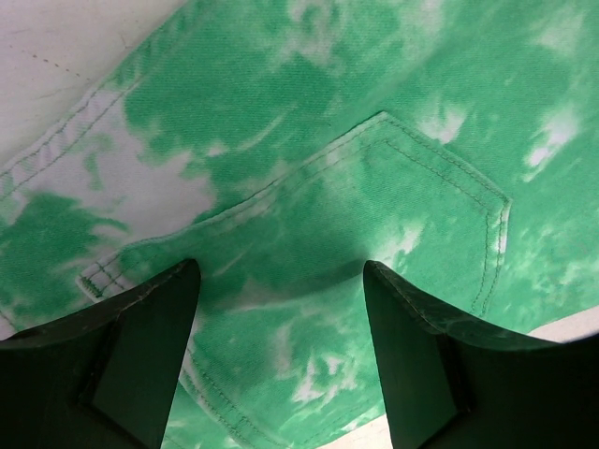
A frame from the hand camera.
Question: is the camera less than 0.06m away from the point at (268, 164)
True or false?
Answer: False.

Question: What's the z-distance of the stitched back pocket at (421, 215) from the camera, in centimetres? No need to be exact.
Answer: 15

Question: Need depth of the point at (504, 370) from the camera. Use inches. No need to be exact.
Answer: 2

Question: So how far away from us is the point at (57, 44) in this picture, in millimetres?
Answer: 109

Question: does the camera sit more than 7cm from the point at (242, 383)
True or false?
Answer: True.

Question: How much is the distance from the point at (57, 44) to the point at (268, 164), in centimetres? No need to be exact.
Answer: 7

